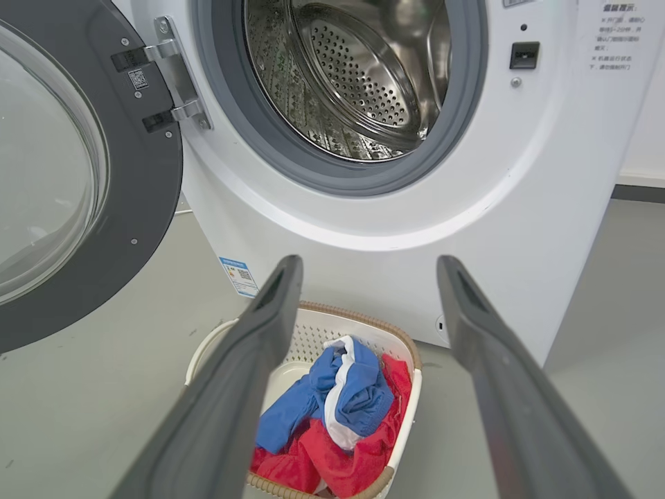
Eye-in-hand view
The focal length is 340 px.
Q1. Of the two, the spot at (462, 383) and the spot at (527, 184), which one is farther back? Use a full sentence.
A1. Comparing how far the spot at (462, 383) and the spot at (527, 184) are from the camera, the farther is the spot at (462, 383).

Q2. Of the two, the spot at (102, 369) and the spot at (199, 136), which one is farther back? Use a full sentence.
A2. Comparing how far the spot at (102, 369) and the spot at (199, 136) are from the camera, the farther is the spot at (102, 369).

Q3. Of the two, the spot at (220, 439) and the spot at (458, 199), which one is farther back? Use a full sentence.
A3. Comparing how far the spot at (220, 439) and the spot at (458, 199) are from the camera, the farther is the spot at (458, 199).

